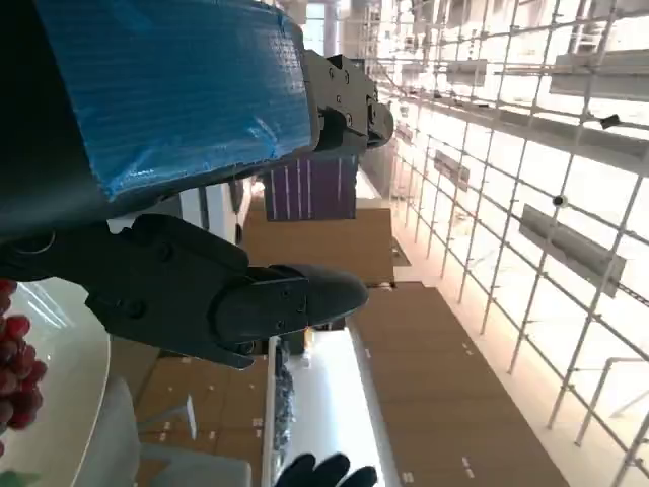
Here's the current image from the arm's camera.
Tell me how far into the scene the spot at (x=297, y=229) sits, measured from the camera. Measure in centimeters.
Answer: 404.0 cm
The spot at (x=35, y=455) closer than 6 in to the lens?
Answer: no
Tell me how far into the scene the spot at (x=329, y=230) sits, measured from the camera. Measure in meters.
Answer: 4.044 m
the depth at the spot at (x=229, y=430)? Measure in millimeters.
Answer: 2239 mm
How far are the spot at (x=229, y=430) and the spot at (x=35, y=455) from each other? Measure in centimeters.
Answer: 208.2 cm
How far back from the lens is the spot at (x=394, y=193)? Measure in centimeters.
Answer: 535.0 cm
